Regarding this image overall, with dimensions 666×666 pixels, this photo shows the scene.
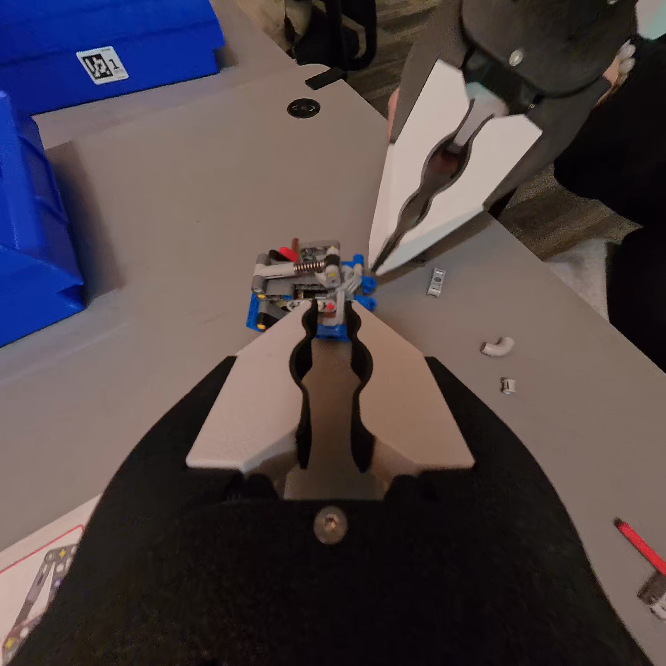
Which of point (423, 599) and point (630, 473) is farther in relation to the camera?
point (630, 473)

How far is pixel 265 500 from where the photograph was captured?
57 millimetres

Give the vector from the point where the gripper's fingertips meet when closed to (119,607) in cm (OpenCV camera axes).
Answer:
(-3.1, 5.5, -11.2)

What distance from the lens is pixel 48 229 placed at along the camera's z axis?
17.7 centimetres

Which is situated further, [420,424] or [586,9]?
[586,9]

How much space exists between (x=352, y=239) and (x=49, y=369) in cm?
23.0

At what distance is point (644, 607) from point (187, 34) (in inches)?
24.58

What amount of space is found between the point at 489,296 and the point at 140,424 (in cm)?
24.7

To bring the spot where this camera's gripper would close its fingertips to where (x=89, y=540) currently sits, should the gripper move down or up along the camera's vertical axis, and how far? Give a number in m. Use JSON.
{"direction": "down", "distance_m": 0.052}

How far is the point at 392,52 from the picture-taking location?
5.770 feet

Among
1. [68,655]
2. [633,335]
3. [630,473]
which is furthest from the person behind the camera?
[633,335]

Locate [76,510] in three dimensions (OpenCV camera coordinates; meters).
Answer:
(-0.140, 0.097, 0.152)

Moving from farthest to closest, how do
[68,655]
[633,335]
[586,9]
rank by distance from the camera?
[633,335], [586,9], [68,655]

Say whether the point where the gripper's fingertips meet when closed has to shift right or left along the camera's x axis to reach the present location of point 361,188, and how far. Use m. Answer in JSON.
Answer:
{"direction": "right", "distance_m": 0.025}

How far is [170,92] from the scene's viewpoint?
0.367 meters

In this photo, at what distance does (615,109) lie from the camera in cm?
21.1

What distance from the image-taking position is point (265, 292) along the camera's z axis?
15.5cm

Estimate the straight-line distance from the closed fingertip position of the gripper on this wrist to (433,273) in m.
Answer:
0.093

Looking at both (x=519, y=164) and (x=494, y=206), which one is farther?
(x=494, y=206)

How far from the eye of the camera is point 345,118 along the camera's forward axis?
0.289 meters

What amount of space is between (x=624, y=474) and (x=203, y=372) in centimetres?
25.3

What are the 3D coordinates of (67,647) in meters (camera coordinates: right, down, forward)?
(-0.037, 0.043, 0.038)

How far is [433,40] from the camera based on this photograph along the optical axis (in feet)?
0.438

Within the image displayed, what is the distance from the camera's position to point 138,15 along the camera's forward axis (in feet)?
1.019

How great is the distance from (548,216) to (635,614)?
1.467 m

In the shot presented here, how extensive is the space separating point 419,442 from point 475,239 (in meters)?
0.206

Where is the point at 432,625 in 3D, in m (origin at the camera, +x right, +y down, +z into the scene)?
(0.014, 0.041, 0.039)
